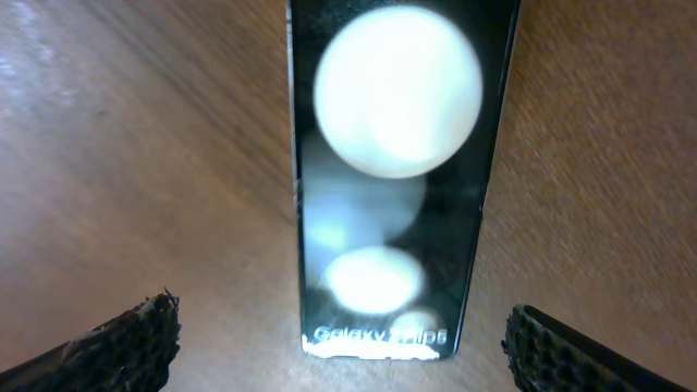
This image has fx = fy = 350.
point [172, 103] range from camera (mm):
132
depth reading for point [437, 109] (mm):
122
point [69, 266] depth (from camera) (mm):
159
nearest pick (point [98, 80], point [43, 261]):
point [98, 80]
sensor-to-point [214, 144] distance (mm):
137
